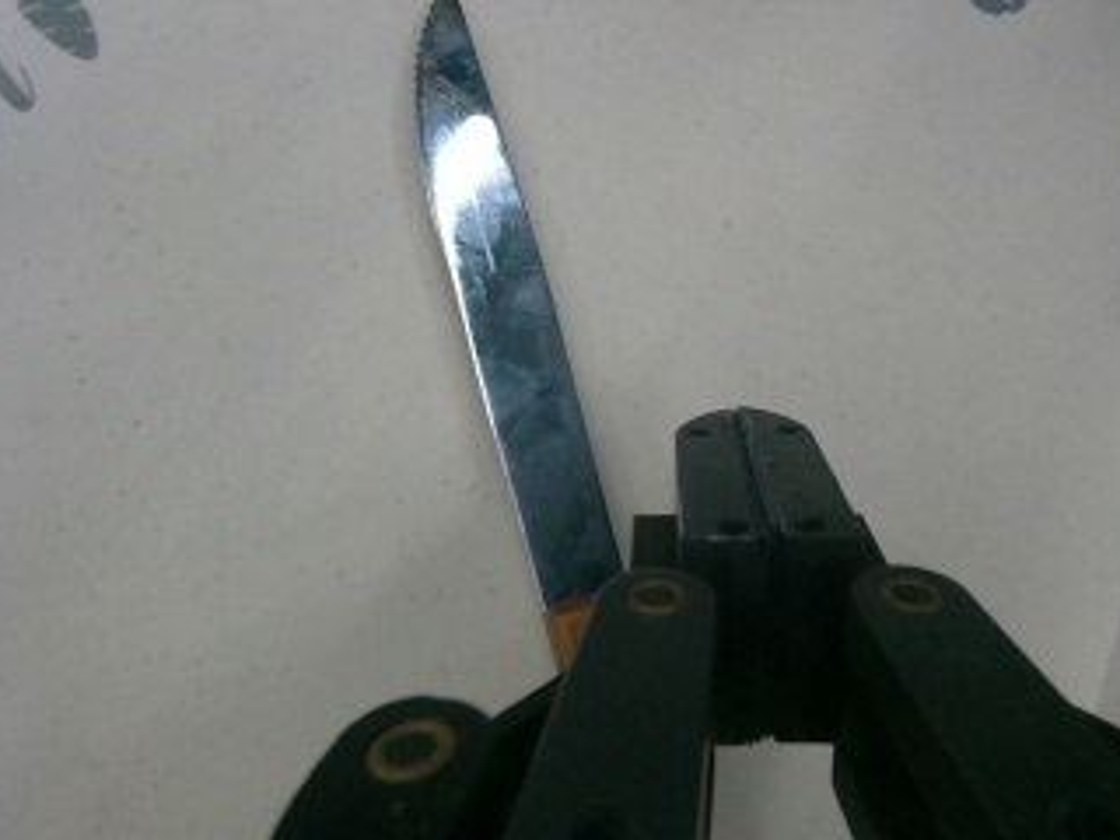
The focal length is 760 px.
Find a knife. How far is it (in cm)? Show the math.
Location: (477, 201)
Endpoints: (470, 342), (555, 319)
Apparent size = sqrt((555 - 470)^2 + (342 - 319)^2) = 88 px
Actual size ≈ 1.4 cm
Depth = focal length * actual size / apparent size = 760 * 1.4 / 88 = 12.1 cm
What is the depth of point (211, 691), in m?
0.103
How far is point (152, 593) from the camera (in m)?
0.104
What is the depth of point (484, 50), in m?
0.140
